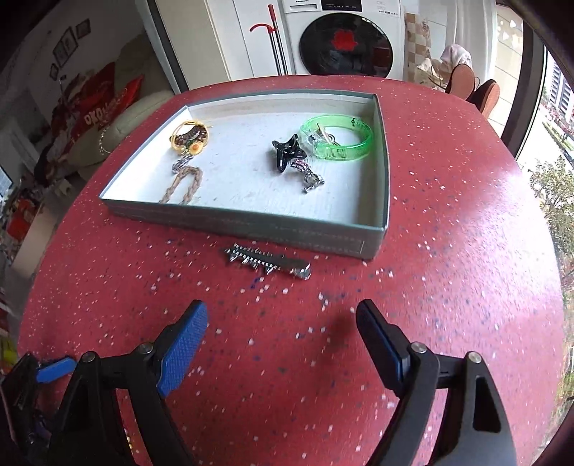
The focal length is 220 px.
Input: From the camera's point of view, which is nearer: the spot at (352, 383) or the spot at (228, 257)?
Output: The spot at (352, 383), I think.
Input: What's the camera depth reading for the spot at (307, 388)?
Output: 10.6 cm.
Input: Along the viewing direction, how far away is the spot at (196, 242)?
Output: I'd say 17.4 cm.
Input: Camera-to-spot at (308, 215) range?
Output: Around 16.4 cm.
Input: Which is nearer in depth, the spot at (135, 287) or the spot at (326, 406)?
Output: The spot at (326, 406) is closer to the camera.
Input: Using depth, how far is the spot at (352, 383) from the spot at (308, 215)?
Output: About 11.9 cm, straight-line.
